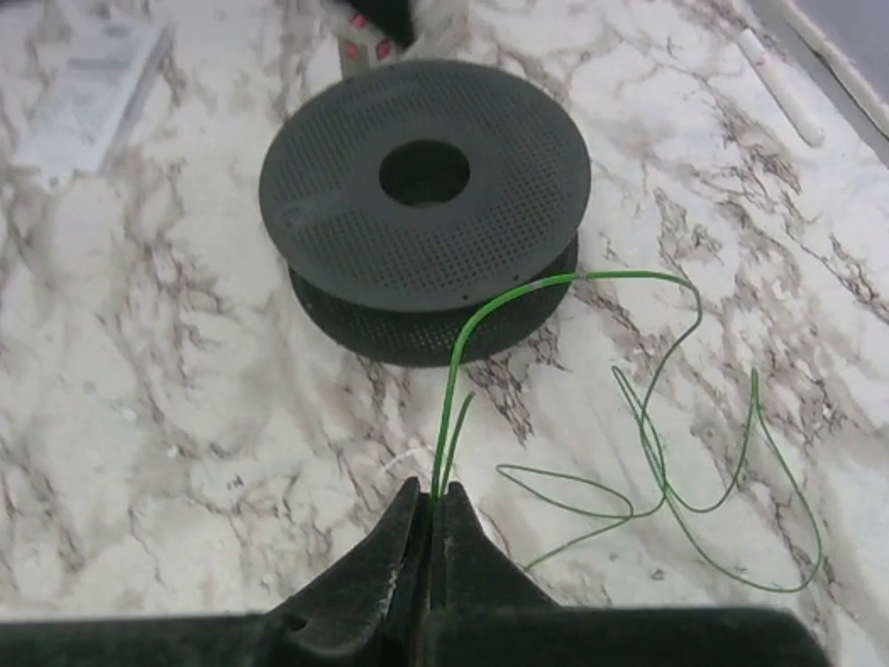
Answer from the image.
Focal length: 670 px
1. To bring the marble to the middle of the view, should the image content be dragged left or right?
Right
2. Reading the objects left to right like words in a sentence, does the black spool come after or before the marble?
After
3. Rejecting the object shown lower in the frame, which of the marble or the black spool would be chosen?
The black spool
